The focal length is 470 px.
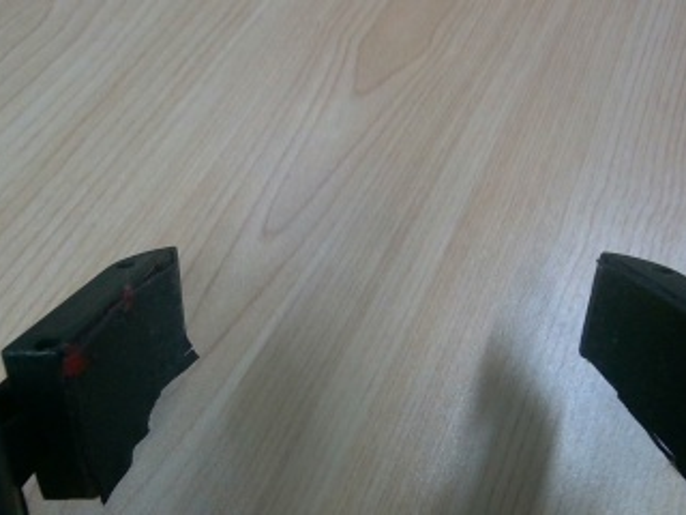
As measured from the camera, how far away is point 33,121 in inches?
6.16

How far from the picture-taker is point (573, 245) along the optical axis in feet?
0.421

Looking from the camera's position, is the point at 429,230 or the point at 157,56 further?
the point at 157,56

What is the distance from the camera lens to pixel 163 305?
0.286 ft

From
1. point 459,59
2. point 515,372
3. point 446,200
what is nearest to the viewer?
point 515,372

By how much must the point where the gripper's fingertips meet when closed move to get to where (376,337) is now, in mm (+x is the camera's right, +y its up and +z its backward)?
(-1, -13, -6)

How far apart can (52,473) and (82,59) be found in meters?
0.156

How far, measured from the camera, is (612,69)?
15.6 centimetres

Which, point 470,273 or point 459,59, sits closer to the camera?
point 470,273

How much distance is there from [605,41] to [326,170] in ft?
0.359

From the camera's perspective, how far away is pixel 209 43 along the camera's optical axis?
169 millimetres

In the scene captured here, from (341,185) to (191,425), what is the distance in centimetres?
7.7

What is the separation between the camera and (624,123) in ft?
0.478

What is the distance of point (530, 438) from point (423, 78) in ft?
0.377

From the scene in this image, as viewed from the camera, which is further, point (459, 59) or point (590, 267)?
point (459, 59)

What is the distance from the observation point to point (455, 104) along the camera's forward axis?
152 millimetres

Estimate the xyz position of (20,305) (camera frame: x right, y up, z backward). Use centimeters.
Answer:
(-8.9, -1.3, -12.8)

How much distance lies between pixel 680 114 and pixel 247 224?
139 mm

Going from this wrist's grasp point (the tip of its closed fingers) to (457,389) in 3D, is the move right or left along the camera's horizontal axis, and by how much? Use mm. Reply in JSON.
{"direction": "right", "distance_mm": 19}

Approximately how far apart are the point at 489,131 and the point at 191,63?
0.106 meters

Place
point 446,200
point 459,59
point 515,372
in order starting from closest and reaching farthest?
point 515,372 < point 446,200 < point 459,59

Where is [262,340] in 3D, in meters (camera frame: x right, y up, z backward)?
(-0.021, -0.021, -0.121)

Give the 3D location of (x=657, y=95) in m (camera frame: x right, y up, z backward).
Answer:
(0.102, 0.052, -0.150)

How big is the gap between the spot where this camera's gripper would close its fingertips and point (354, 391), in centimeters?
2.6

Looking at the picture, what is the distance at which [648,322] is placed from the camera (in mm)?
76

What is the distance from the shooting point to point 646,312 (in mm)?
76

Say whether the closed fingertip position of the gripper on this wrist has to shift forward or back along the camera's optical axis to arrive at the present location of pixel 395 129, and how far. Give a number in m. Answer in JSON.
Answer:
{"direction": "forward", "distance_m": 0.035}
